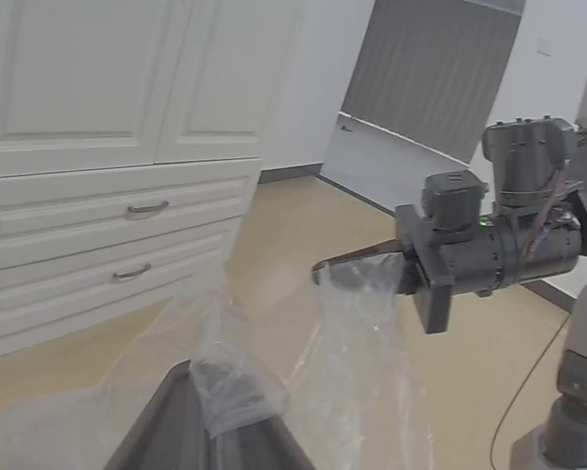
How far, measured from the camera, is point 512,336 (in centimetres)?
159.3

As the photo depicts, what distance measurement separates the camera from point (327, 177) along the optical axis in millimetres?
2915

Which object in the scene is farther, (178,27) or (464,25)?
(464,25)

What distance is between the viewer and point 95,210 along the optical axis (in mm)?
664

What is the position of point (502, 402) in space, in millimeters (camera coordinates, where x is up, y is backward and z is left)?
(-562, -1177, -706)

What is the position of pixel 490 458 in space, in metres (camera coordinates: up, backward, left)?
(-0.618, -0.949, -0.560)

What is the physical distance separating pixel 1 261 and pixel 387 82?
6.240 m

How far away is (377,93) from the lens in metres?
5.859

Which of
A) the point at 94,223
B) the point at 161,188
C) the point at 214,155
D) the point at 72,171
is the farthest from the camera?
the point at 214,155

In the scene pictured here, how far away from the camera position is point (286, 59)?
0.929 m

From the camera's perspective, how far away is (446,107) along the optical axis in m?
5.942

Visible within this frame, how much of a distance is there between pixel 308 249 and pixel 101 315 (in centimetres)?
101.2

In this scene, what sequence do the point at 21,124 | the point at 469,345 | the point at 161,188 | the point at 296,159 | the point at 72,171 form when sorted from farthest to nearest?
the point at 296,159 > the point at 469,345 > the point at 161,188 > the point at 72,171 > the point at 21,124

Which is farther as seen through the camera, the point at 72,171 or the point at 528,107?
the point at 528,107

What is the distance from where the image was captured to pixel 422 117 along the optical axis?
5975 millimetres

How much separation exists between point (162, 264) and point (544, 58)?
7.273 feet

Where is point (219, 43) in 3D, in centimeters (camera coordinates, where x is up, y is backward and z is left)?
(40.1, -71.3, 14.5)

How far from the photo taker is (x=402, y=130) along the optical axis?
598.9cm

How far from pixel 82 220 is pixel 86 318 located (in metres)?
0.299

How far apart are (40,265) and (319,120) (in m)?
2.186

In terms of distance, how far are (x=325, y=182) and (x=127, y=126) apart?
221.3 centimetres

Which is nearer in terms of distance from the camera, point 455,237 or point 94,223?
point 455,237

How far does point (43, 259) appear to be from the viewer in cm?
61.9
